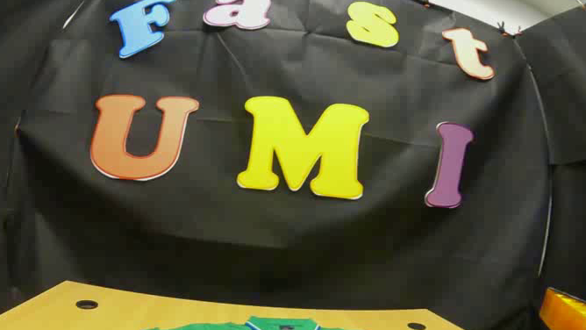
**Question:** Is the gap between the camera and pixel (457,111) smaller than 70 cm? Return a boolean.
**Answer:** False

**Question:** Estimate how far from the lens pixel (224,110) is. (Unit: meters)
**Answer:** 0.781 m

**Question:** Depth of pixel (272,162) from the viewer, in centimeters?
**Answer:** 75.3 cm

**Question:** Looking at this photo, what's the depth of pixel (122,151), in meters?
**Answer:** 0.685 m

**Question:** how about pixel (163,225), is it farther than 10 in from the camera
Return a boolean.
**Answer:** True

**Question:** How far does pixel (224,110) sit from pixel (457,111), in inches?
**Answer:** 30.4 in

